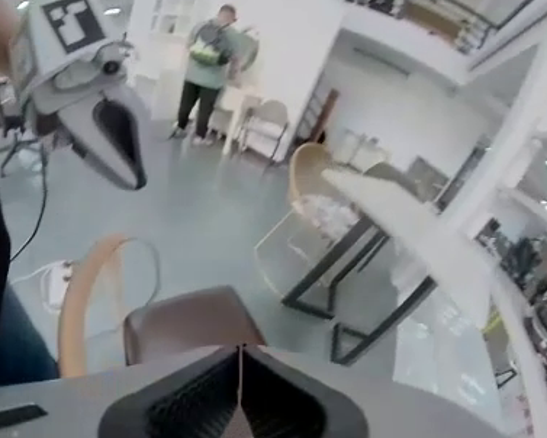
Is the surface at (x=108, y=167) nearer to the point the photo was taken from than the surface at (x=396, y=118)?
Answer: Yes
Is the surface at (x=105, y=83) nearer to the point the photo was taken from than the surface at (x=270, y=219)?
Answer: Yes
Is the surface at (x=96, y=343) nearer to the point the photo was taken from than the surface at (x=153, y=158)?
Answer: Yes
Is the surface at (x=393, y=280) less than 77 centimeters out from the lens?
Answer: No
how far is it the surface at (x=396, y=118) to the surface at (x=108, y=167)
Roughly is fine. Reply in plain English.
Answer: A straight line from the surface at (x=396, y=118) to the surface at (x=108, y=167) would be 491 centimeters long.
need distance the surface at (x=393, y=280) to the surface at (x=96, y=343)
Roughly is fine. Reply in plain English.
Answer: Measured in 3D, the distance from the surface at (x=393, y=280) to the surface at (x=96, y=343) is 215 centimeters.
